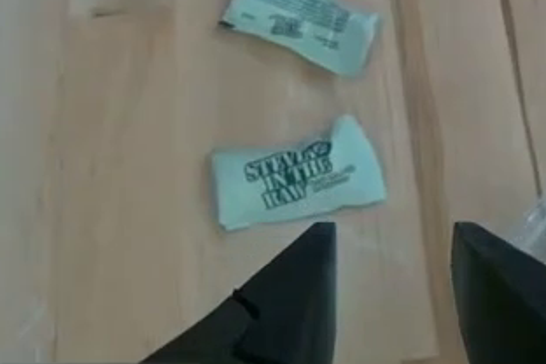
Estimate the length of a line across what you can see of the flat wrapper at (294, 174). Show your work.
Actual size ≈ 6.1 cm
Edge pixels: (213, 193), (376, 156)
Apparent size = √((376 - 213)² + (193 - 156)²) = 167 px
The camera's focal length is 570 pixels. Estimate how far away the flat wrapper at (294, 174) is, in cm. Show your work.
Depth = focal length × actual size / apparent size = 570 × 6.1 / 167 = 20.8 cm
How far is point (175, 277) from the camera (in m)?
0.202
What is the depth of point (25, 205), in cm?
20.9
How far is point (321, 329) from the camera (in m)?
0.082
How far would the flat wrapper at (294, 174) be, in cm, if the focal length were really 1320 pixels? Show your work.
Depth = focal length × actual size / apparent size = 1320 × 6.1 / 167 = 48.2 cm
